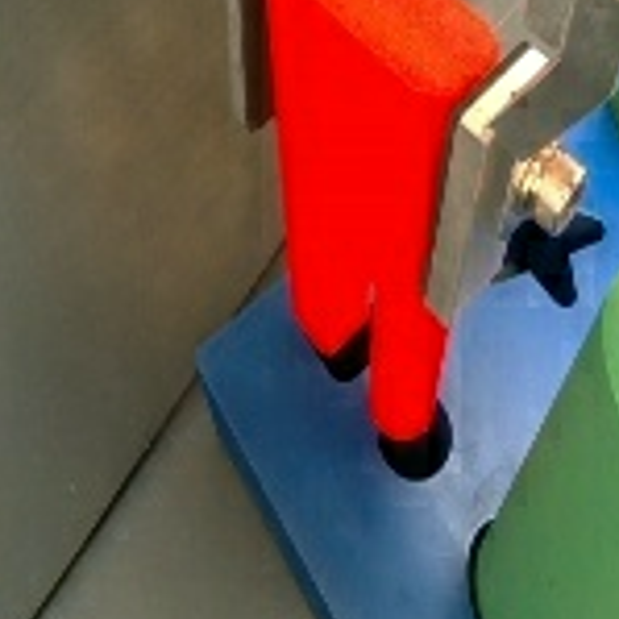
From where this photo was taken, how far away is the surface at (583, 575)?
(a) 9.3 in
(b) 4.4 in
b
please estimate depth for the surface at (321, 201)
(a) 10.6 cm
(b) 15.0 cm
b
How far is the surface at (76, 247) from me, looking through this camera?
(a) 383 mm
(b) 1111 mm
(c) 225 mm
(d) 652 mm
c
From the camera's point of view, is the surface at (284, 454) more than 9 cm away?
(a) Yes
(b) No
a
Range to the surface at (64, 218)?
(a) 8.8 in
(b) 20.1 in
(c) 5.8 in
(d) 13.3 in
a
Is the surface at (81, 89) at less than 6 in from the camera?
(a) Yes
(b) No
b
